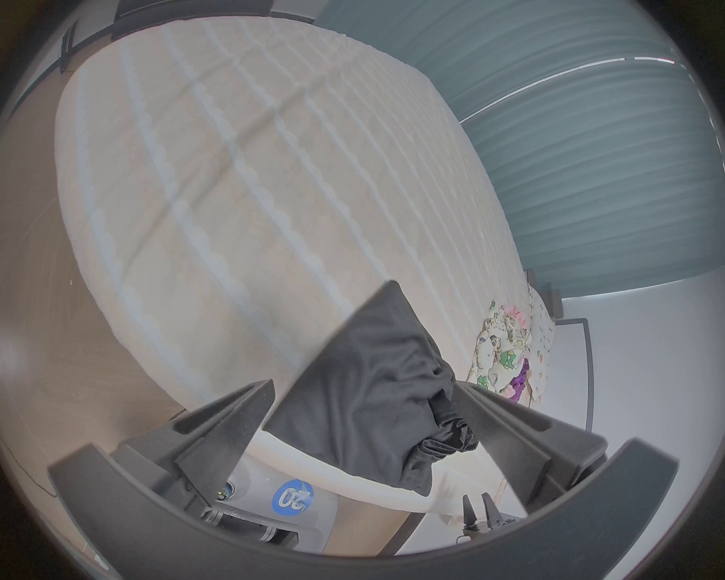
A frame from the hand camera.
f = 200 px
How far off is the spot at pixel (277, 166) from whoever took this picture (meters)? Its depth is about 0.184 m.
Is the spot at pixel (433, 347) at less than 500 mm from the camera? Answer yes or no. yes
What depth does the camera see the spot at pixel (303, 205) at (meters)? I'd estimate 0.198 m.
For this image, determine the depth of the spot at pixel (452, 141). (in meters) Its depth is about 0.595 m.
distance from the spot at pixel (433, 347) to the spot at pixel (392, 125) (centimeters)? Around 44.5 cm, point to point.
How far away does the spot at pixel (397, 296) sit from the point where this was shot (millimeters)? That's 246 mm.
